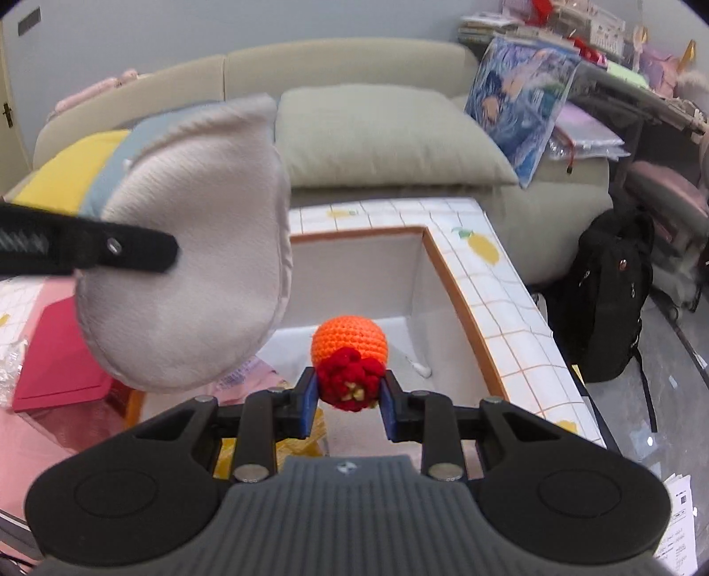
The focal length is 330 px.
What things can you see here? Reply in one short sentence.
I can see a black gripper, an orange and red knitted item, an open box, a table cover, a sofa with cushions, a black backpack, a desk and a chair.
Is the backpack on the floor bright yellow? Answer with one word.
No
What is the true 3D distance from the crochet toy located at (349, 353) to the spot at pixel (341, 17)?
Roughly 136.5 centimetres.
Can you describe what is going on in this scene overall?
A black gripper holds a small orange and red knitted item above an open box with a white interior on a table with a white grid-patterned cover. Behind the table is a pale sofa with cushions, and to the right there is a black backpack on the floor beside a cluttered desk and a chair.
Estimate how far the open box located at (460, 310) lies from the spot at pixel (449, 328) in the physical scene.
Straight line: 2.5 centimetres.
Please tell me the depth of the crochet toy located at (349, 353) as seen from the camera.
Looks like 13.3 centimetres.
